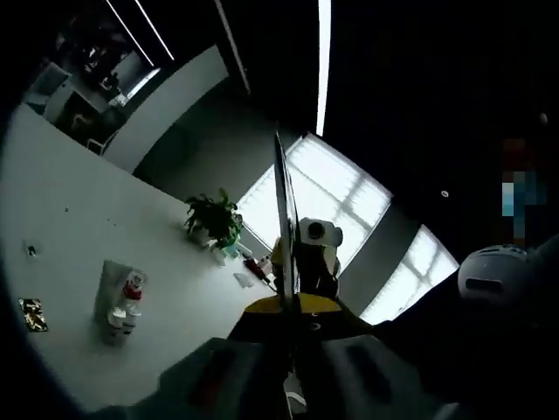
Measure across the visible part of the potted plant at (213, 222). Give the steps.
Real size ≈ 34.2 cm
Edges: (205, 195), (221, 247)
Apparent size = √((221 - 205)² + (247 - 195)²) = 54 px
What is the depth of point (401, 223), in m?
2.390
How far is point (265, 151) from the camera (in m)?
2.839
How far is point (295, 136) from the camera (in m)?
2.894
